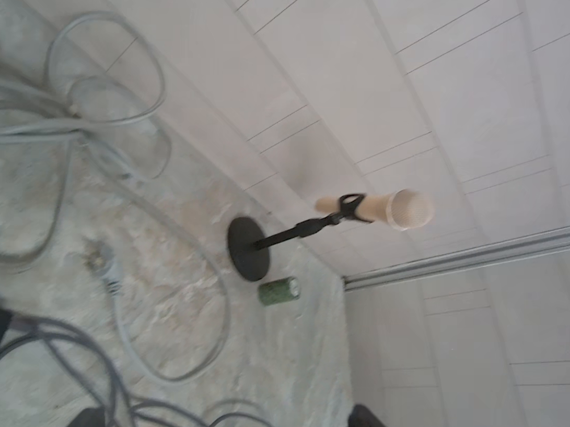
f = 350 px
Measured from the camera, the point at (474, 310) is 847mm away.
From the viewpoint of this photo, the point at (476, 42) is 487mm away.
The distance between the lens and the point at (307, 151) is 641mm.
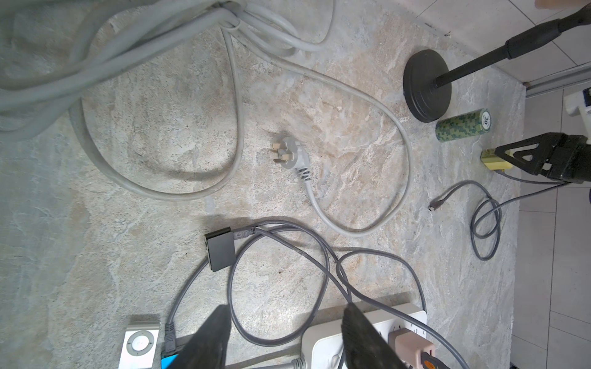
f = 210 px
Measured from the camera, the point at (65, 37) is 174mm away.
From the viewpoint of this photo, the point at (409, 245) is 365mm away.
The distance between the lens and the point at (464, 315) is 444mm.
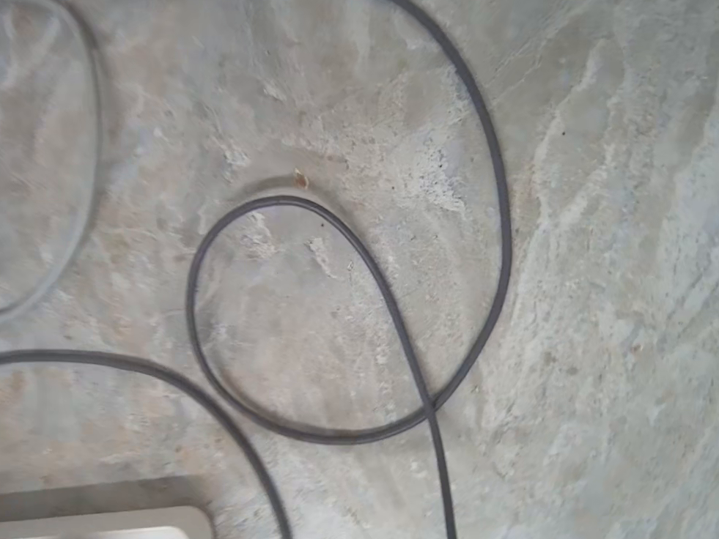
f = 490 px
Measured from the camera, the point at (625, 234) is 269mm away.
From the viewpoint of this photo, the point at (28, 35) is 313mm away.
The distance between the lens and the point at (443, 468) is 249mm.
